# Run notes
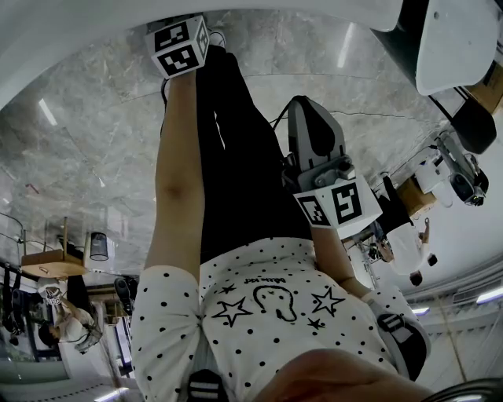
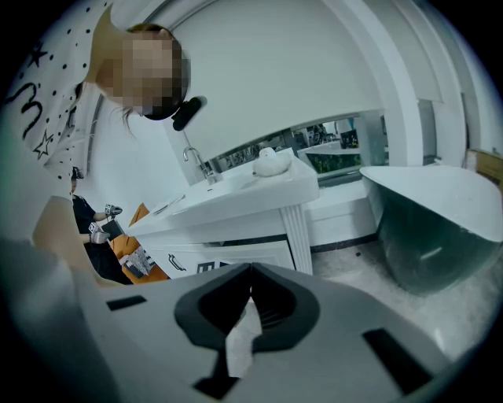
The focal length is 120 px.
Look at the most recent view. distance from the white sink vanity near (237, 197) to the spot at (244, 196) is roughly 16 millimeters
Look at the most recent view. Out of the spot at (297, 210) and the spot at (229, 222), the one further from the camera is the spot at (229, 222).
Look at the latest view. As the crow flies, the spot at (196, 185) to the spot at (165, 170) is 316 millimeters.
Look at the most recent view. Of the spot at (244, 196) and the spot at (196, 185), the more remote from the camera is the spot at (196, 185).
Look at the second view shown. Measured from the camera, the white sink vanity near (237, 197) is 214 millimeters away.
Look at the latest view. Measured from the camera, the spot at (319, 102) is 537 millimeters away.
